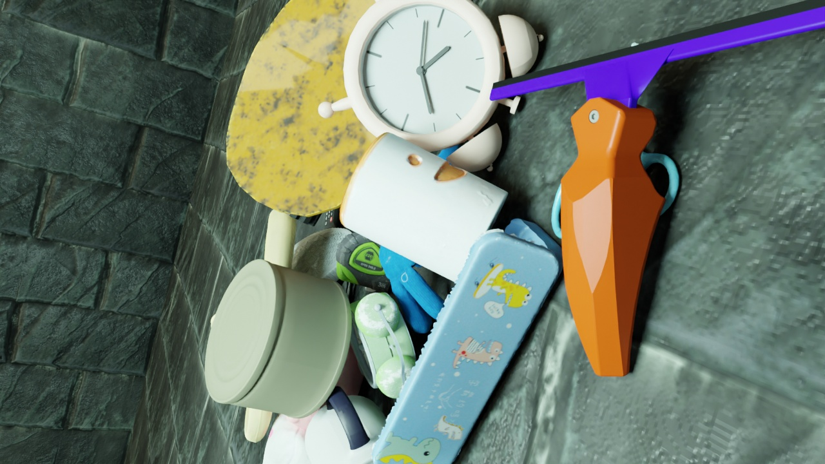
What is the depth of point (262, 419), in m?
0.608
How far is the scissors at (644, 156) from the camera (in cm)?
37.4
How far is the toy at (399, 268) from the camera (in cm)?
54.8
